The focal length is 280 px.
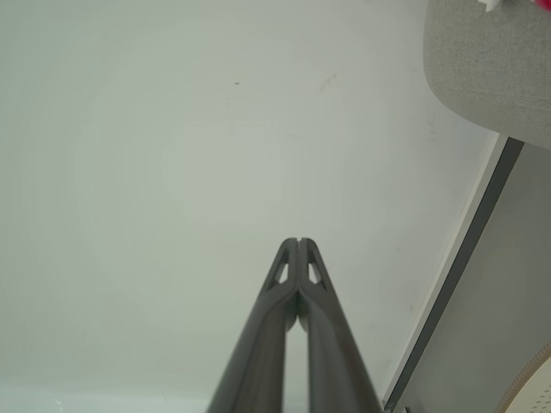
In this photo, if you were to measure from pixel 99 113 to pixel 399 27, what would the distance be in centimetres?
56.7

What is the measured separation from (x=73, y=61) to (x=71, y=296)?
1.900 feet

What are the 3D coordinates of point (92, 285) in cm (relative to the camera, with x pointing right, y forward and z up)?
(-47.3, 74.3, -20.6)

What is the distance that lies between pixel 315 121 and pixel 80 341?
2.998 ft

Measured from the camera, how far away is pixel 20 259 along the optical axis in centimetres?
70.6

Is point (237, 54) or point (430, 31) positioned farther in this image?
point (237, 54)

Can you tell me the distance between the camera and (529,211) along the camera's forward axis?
1.693 ft

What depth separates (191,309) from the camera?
0.778 metres

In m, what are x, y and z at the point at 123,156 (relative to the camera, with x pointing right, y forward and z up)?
(-0.306, 0.598, 0.100)

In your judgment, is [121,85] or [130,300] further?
[130,300]

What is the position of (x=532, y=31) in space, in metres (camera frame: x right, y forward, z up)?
(0.179, 0.180, 0.124)

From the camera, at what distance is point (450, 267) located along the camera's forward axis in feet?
2.208

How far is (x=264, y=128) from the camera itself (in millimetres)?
564

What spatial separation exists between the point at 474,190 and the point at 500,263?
0.178m

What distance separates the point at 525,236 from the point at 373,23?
51.2cm

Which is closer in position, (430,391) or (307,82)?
(307,82)

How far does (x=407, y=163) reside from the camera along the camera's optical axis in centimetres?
57.7

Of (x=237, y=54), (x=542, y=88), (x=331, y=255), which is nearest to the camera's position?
(x=542, y=88)

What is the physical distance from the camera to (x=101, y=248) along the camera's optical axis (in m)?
0.694

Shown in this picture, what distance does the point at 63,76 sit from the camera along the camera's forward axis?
0.536 meters

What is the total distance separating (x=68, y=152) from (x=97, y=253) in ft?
0.807

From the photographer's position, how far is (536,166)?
512 mm

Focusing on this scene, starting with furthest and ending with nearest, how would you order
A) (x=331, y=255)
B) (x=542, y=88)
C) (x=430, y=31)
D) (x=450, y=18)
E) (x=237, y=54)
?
(x=331, y=255), (x=237, y=54), (x=430, y=31), (x=450, y=18), (x=542, y=88)
